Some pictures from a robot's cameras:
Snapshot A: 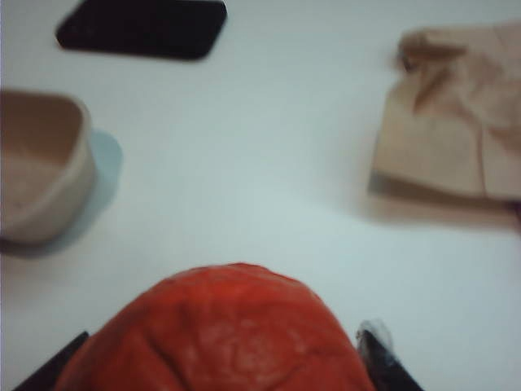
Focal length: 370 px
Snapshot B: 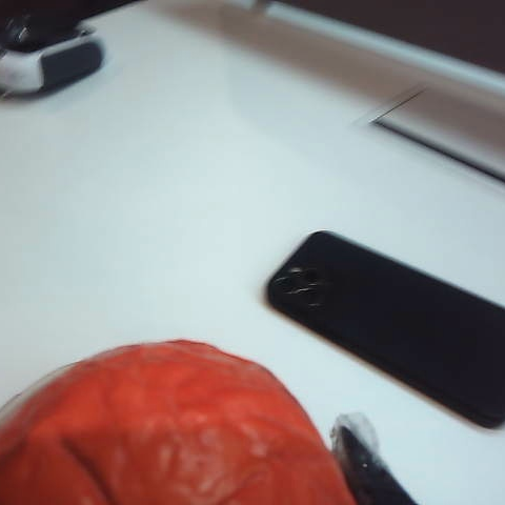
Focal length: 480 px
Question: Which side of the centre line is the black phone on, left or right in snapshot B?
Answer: right

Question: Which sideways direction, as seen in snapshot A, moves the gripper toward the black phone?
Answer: left

